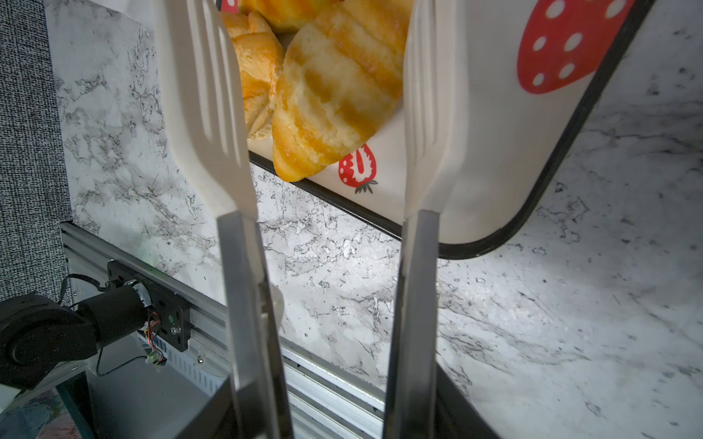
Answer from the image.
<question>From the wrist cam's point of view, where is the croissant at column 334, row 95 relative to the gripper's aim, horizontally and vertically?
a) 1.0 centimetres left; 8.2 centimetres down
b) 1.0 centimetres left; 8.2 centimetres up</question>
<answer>b)</answer>
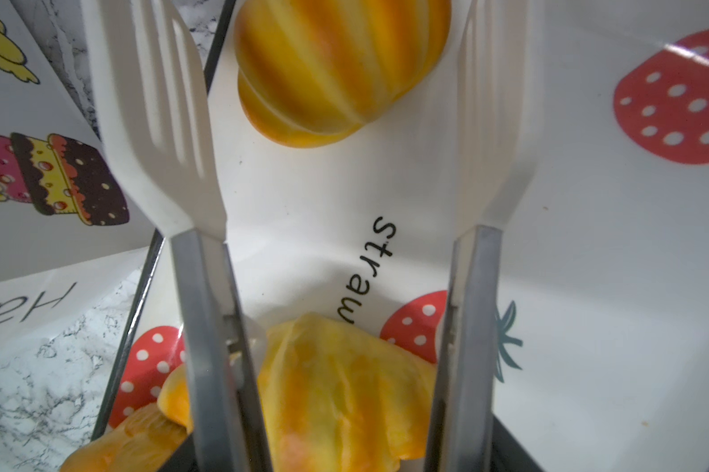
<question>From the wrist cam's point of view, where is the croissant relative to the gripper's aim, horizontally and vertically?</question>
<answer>1.2 centimetres left; 2.0 centimetres down</answer>
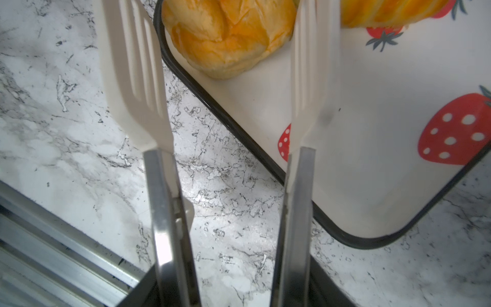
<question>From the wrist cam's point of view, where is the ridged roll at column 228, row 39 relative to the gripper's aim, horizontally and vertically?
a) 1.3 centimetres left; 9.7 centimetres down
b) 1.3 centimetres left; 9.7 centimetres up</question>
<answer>b)</answer>
